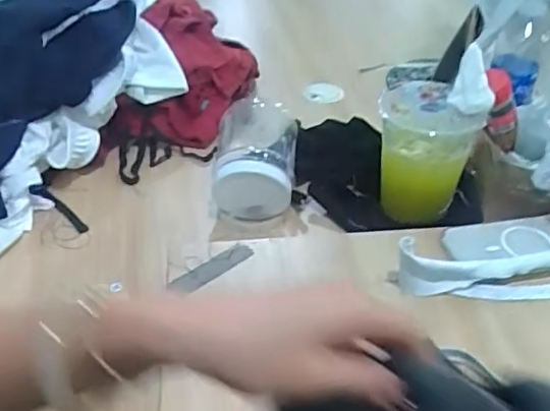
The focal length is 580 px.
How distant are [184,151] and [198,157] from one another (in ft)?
0.081

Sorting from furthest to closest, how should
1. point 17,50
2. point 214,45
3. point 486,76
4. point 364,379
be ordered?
point 214,45
point 17,50
point 486,76
point 364,379

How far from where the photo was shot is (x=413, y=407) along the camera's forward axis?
0.284 metres

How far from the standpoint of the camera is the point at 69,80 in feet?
2.386

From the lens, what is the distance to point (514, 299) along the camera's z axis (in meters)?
0.556

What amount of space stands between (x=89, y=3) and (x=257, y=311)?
0.603m

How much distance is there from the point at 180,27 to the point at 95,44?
162mm

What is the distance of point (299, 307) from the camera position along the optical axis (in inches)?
11.12

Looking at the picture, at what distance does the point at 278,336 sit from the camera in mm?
278

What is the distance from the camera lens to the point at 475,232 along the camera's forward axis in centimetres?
62.1

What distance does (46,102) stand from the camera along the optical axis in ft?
2.344

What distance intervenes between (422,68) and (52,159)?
63.5 centimetres

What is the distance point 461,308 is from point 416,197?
7.12 inches

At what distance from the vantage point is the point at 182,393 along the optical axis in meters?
0.461

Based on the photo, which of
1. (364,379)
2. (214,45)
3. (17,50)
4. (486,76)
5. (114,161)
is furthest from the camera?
(214,45)

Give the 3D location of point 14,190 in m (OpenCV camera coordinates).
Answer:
(-0.303, -0.017, 0.677)

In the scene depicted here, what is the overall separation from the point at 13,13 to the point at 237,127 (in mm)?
311

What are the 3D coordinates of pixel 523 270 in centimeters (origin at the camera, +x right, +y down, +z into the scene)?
(24.1, 6.3, 56.5)

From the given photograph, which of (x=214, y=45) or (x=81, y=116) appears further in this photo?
(x=214, y=45)

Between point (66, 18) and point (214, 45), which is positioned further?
point (214, 45)

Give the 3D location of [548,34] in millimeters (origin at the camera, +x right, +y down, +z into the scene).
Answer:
(355, -223, 753)

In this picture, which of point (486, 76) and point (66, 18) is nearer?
point (486, 76)

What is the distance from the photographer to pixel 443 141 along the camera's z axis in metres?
0.634
